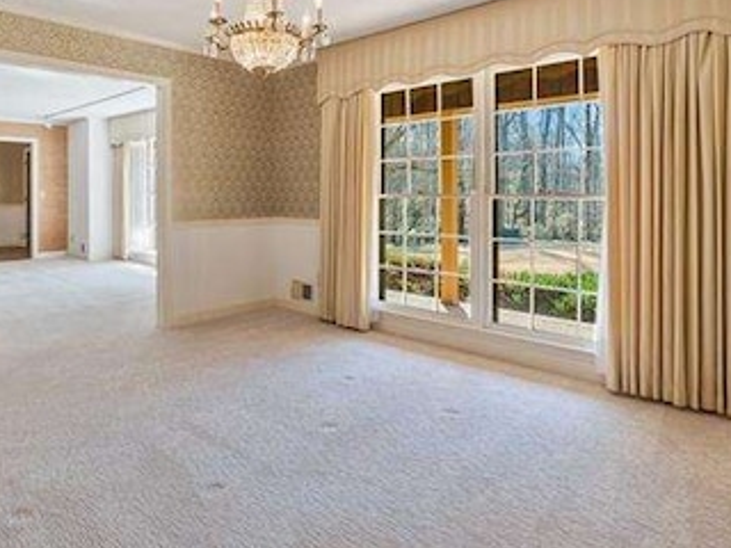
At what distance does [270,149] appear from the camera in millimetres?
5632

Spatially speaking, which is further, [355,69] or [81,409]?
[355,69]

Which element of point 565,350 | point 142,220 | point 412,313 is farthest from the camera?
point 142,220

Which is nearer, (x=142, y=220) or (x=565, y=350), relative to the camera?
(x=565, y=350)

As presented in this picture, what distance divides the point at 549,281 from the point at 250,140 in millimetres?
3045

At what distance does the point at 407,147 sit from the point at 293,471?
3057 mm

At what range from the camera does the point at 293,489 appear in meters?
2.46

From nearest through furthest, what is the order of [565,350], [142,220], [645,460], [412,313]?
[645,460]
[565,350]
[412,313]
[142,220]

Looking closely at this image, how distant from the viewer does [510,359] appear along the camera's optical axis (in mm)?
4378

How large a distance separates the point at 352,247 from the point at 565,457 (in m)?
2.49

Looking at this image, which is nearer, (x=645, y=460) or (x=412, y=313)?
(x=645, y=460)

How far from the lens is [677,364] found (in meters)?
3.57

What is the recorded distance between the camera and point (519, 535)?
2307 mm

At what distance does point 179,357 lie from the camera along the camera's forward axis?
4.07 metres

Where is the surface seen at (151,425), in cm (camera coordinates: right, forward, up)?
(-116, 293, -79)

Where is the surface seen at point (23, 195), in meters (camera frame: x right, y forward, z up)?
(-7.67, 11.10, 1.74)

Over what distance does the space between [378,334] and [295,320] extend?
0.82m

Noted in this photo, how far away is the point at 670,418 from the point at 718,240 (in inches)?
39.5

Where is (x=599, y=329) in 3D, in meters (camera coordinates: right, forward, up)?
(1.43, 3.94, -0.31)

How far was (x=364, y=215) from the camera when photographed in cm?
487

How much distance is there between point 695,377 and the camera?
3.56 m

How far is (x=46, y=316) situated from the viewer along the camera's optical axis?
5.11 metres

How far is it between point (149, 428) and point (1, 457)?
71 centimetres
